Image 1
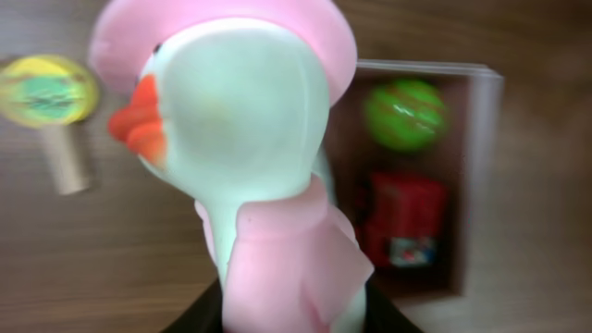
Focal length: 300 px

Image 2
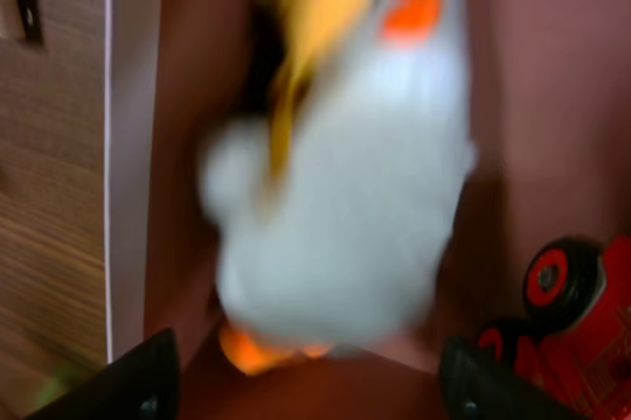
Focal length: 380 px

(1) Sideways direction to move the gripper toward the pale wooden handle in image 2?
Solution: left
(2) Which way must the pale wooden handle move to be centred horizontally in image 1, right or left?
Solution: right
